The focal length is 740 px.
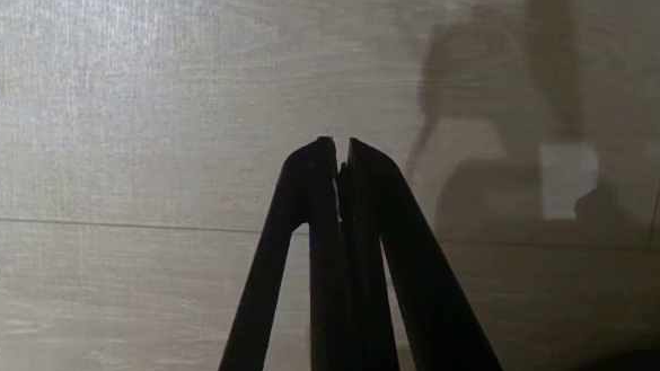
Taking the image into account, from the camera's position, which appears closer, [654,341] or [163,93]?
[163,93]

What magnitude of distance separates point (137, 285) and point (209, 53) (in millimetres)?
181

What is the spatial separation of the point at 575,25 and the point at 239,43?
0.226m

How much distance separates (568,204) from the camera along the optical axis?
54.2 centimetres

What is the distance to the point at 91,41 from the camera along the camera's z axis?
1.614ft

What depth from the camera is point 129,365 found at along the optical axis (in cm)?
55.6

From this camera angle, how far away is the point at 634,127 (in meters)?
0.529

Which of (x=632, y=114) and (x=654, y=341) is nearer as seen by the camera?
(x=632, y=114)

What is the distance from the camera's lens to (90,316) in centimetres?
54.4

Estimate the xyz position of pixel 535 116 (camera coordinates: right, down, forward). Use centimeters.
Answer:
(14.1, -4.8, 52.3)

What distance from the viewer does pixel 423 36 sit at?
1.654 ft

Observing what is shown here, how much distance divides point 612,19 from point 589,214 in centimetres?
13.7

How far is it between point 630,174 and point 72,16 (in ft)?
1.322

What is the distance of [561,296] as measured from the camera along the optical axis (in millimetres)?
560

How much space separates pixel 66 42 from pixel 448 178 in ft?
0.926

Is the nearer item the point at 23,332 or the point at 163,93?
the point at 163,93

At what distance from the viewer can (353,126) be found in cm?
51.8

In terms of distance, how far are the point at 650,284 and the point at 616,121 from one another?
0.129m

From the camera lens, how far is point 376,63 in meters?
0.508

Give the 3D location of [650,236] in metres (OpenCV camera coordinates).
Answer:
(0.231, 0.037, 0.551)

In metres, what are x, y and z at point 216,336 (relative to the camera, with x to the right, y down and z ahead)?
(-0.086, 0.114, 0.552)
